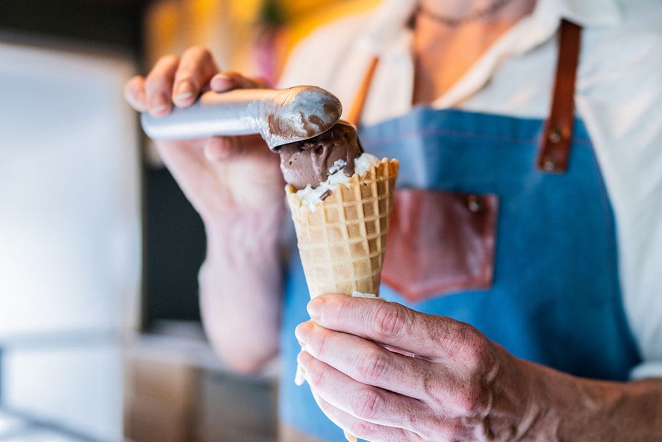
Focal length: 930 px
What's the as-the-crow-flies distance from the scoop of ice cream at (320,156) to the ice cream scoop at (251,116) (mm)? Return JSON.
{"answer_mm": 48}

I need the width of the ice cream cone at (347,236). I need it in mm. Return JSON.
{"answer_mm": 55}

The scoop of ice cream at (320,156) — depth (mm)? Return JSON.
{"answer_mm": 502}

